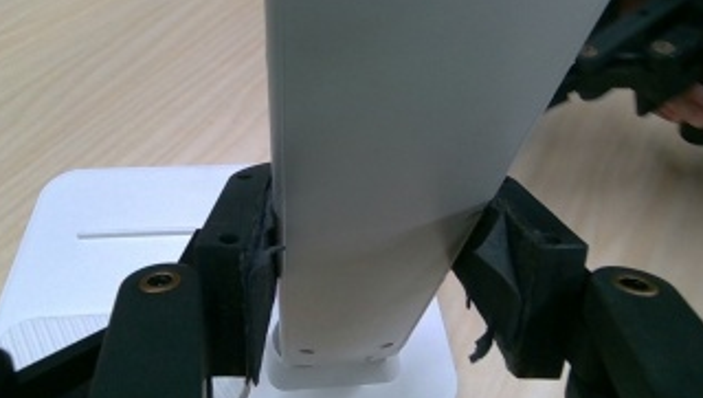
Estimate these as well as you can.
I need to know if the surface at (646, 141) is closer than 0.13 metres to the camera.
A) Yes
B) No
B

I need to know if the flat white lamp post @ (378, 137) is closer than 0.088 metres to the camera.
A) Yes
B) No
A

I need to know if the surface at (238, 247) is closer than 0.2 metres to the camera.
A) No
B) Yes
B

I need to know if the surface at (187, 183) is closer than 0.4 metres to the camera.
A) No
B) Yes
B

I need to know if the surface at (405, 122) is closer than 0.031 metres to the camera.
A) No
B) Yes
A

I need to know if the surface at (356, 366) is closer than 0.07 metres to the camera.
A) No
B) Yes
A

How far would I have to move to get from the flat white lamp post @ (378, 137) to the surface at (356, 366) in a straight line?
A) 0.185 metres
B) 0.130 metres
B

